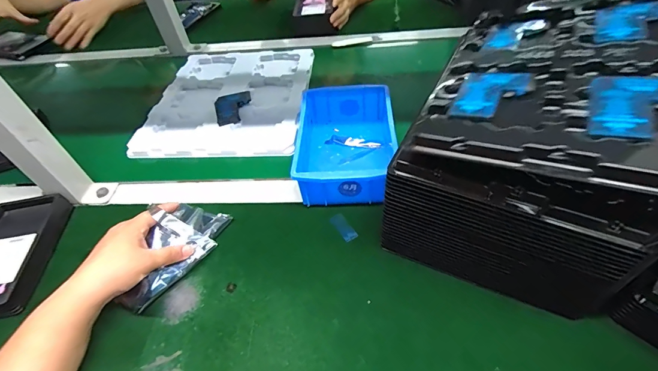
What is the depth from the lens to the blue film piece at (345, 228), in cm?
43.4
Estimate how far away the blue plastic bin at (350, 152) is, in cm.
49.2
